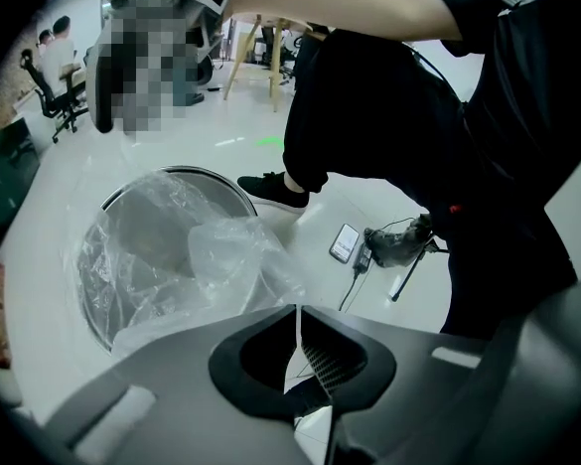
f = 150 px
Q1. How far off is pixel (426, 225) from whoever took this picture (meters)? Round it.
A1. 0.35 meters

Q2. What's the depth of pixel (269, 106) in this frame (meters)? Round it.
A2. 1.11 meters

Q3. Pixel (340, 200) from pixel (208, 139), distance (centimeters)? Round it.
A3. 77 centimeters

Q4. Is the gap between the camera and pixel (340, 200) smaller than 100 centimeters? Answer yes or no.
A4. yes

